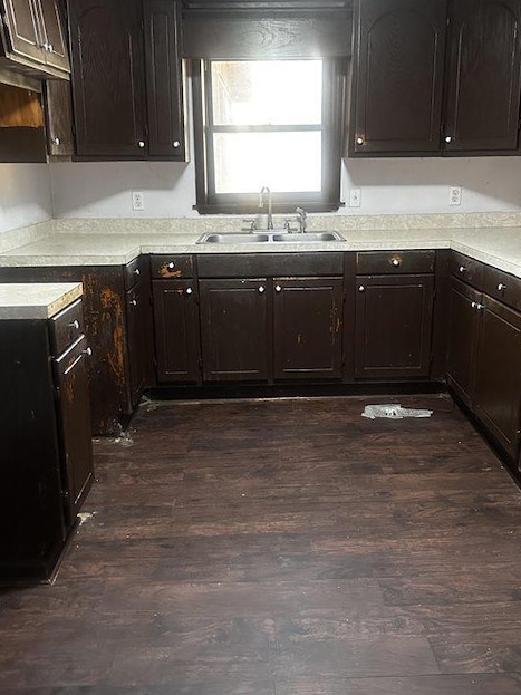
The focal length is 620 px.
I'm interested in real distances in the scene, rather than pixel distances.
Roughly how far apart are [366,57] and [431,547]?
2.52 m

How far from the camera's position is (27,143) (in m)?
2.96

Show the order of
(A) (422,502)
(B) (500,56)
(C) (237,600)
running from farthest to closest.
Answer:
(B) (500,56) > (A) (422,502) > (C) (237,600)

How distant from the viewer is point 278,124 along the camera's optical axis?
367 cm

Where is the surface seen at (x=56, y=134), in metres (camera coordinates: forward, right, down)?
(3.05, -1.02, -1.06)

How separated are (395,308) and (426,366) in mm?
389

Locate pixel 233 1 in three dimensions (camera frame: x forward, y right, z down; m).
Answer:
(3.28, -0.15, -1.87)

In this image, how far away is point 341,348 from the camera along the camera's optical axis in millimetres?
3477

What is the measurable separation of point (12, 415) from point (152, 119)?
197cm

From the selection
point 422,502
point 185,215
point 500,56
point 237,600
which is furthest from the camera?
point 185,215

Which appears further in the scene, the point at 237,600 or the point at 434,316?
the point at 434,316

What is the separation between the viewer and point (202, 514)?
8.11ft

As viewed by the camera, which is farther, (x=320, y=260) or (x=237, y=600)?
(x=320, y=260)

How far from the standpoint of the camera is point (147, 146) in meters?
3.36

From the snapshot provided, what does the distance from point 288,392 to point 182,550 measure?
59.6 inches

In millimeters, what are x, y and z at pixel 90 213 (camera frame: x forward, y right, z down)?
(3744, -1031, -815)

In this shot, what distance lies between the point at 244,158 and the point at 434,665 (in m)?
2.91

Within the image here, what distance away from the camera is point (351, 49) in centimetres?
331

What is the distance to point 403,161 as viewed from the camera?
3.73 meters

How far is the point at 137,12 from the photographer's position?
3.18 m

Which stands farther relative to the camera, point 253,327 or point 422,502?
point 253,327

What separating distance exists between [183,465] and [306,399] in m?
0.99

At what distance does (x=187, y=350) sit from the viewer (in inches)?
136
